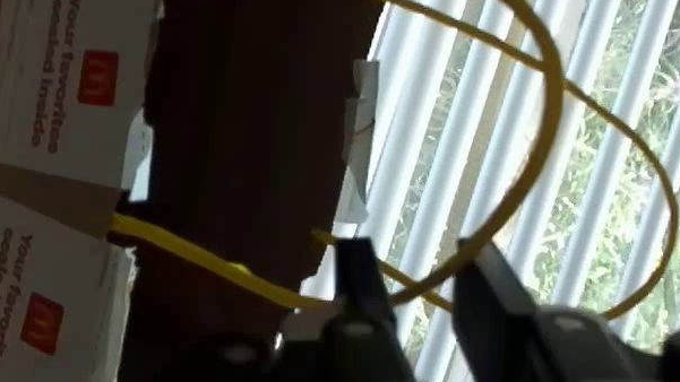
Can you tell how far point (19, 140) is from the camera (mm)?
259 mm
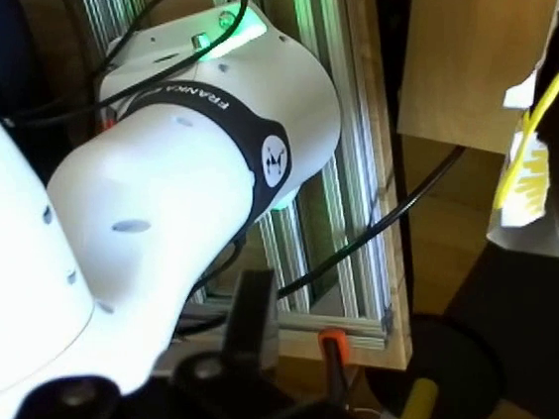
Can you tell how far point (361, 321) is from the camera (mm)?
737 mm
